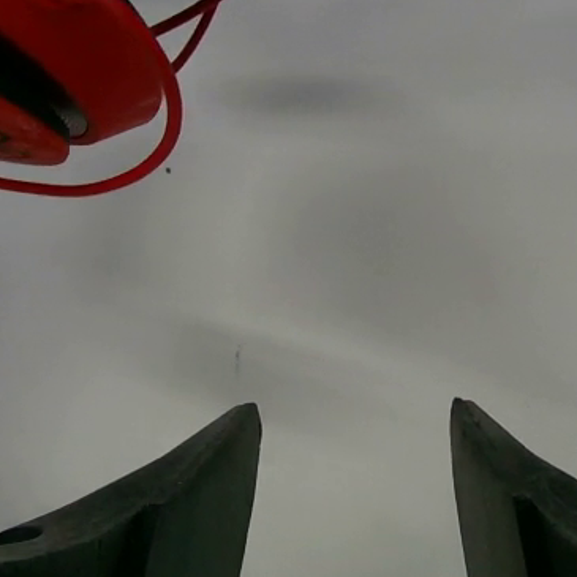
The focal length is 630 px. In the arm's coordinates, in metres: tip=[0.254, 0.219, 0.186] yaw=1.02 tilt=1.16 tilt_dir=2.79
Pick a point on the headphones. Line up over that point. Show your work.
Headphones: pixel (10, 56)
Spot straight below the gripper: (516, 450)
Offset right in the image ≈ -0.032 m
Offset up in the image ≈ 0.060 m
Image right, in the arm's axes = (cos(yaw), sin(yaw)) = (cos(1.02), sin(1.02)) = (0.523, 0.852)
Image up, in the arm's axes = (-sin(yaw), cos(yaw)) = (-0.852, 0.523)
Move = offset right × image right + offset up × image up = -0.032 × (0.523, 0.852) + 0.060 × (-0.852, 0.523) = (-0.068, 0.004) m
Goal = tip + move = (0.254, 0.219) + (-0.068, 0.004) = (0.186, 0.223) m
Length of the move = √((-0.068)² + 0.004²) = 0.068 m
Lined up already (within 0.02 m)? 0.068 ≥ 0.02, so no
